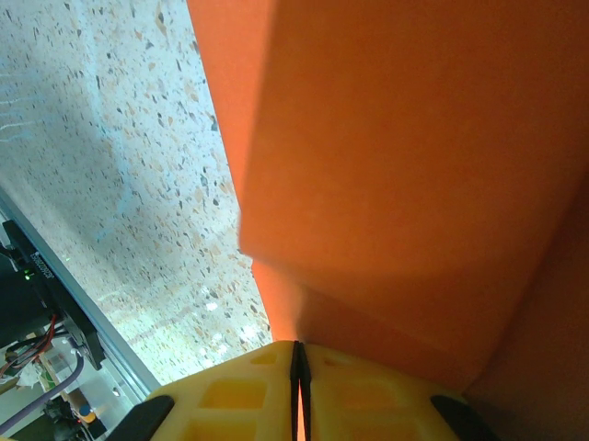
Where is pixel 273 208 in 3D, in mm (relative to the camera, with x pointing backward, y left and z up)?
(-78, 5, 3)

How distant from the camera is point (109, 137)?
0.12m

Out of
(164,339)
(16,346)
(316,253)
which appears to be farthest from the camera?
(16,346)

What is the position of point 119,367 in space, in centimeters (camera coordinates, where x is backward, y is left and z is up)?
(-31.2, 15.4, -12.5)

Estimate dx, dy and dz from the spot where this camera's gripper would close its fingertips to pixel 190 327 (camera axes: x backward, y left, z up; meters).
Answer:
(-0.054, 0.045, -0.008)

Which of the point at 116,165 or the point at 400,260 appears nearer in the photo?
the point at 400,260

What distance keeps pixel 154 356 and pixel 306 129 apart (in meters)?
0.19

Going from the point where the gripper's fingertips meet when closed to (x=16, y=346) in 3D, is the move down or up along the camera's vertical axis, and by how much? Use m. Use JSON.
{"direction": "down", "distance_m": 0.086}

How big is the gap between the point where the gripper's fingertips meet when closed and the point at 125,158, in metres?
0.09

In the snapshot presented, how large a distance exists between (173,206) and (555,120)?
9.9 centimetres

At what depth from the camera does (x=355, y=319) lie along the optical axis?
74 millimetres

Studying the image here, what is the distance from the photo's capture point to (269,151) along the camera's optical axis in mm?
72

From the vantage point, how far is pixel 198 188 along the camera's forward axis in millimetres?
98

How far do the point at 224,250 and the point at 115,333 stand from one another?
8.31 inches

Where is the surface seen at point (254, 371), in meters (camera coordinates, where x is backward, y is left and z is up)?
(-0.071, 0.008, -0.029)

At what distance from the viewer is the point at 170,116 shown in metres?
0.09

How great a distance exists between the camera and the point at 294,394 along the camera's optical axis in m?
0.07

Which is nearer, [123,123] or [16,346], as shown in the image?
[123,123]

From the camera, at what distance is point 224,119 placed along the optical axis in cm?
7.8

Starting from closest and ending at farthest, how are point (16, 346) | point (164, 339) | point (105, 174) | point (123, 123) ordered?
point (123, 123)
point (105, 174)
point (164, 339)
point (16, 346)

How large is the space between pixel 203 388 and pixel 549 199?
0.06 m

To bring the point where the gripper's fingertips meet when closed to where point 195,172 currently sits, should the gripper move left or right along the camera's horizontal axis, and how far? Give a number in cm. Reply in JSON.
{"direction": "left", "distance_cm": 2.8}

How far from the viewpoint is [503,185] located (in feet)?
0.15

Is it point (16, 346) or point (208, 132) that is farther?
point (16, 346)

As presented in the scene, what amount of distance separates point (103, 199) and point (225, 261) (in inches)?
3.38

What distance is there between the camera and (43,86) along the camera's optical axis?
0.15 metres

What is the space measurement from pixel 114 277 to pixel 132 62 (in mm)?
137
